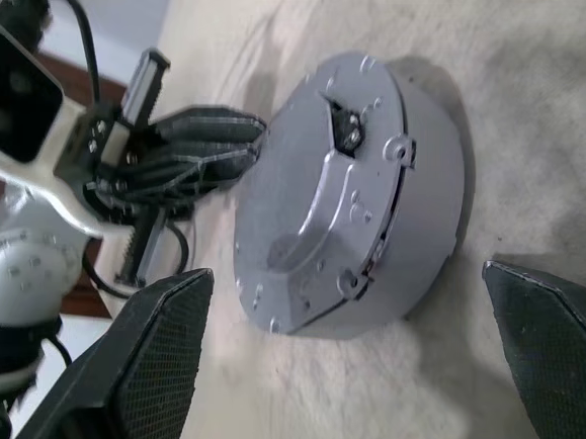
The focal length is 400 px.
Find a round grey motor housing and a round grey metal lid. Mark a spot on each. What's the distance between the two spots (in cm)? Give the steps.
Round grey motor housing: at (352, 191), depth ~ 10.1 cm
Round grey metal lid: at (314, 210), depth ~ 10.6 cm
Difference in the image plane ~ 1.1 cm
Depth difference = 10.6 - 10.1 = 0.5 cm
Total distance = sqrt(difference in the image plane**2 + depth difference**2) = sqrt(1.1**2 + 0.5**2) = 1.2 cm
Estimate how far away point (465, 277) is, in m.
0.11
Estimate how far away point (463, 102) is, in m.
0.12
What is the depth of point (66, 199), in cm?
18.8
